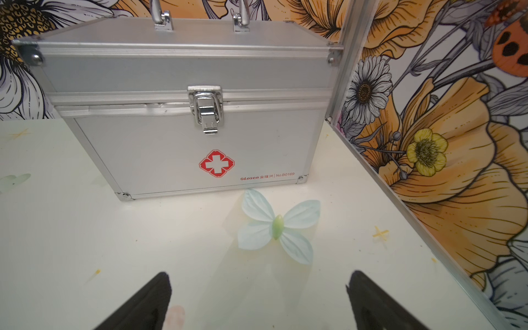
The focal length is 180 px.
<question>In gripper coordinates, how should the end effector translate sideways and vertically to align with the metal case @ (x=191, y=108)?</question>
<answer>2.6 in left, 2.4 in up.</answer>
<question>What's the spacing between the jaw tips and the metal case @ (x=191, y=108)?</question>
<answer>5.8 in.</answer>
